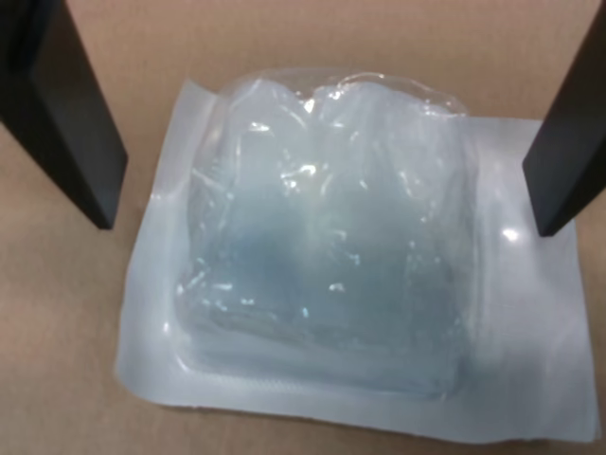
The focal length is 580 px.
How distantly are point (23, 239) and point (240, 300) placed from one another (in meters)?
0.060

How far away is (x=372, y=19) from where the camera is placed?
0.510ft

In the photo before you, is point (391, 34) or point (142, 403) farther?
point (391, 34)

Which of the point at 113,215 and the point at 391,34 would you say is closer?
the point at 113,215

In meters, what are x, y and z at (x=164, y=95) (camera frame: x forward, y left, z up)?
(0.143, 0.034, 0.032)

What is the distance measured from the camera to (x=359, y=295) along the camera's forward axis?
0.091m

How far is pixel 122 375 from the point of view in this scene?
10.8 cm

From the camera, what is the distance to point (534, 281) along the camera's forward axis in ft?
0.382

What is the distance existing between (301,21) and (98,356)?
98mm

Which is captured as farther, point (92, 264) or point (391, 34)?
point (391, 34)

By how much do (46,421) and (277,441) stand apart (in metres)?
0.042

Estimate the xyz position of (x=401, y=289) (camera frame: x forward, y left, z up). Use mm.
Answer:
(92, -15, -10)

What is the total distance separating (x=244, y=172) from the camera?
3.88 inches

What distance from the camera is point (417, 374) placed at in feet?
0.325

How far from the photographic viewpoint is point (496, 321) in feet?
0.370

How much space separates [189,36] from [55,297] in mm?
75

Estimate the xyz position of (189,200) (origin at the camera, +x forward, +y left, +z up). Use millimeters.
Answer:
(100, 20, 4)

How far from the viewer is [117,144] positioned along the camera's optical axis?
4.45 inches

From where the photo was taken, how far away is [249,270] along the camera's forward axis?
0.091m

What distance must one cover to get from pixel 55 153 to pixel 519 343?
8.8cm
